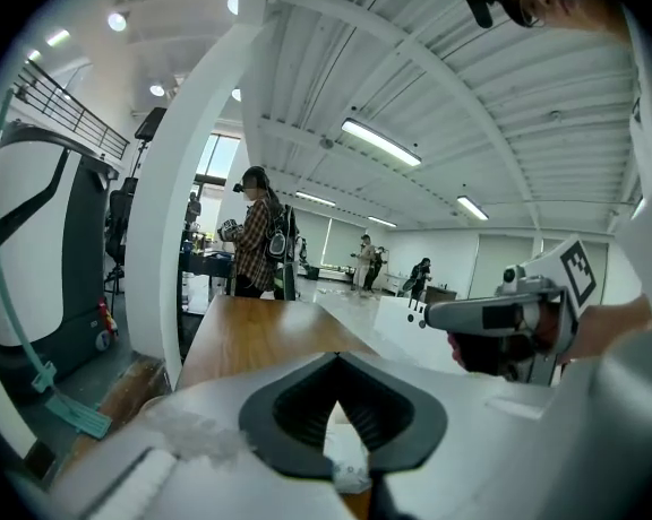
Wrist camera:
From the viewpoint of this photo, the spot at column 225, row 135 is five hundred sixteen centimetres away.
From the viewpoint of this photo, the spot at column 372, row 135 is one hundred seventy centimetres away.
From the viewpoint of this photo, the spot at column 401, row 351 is two hundred five centimetres away.
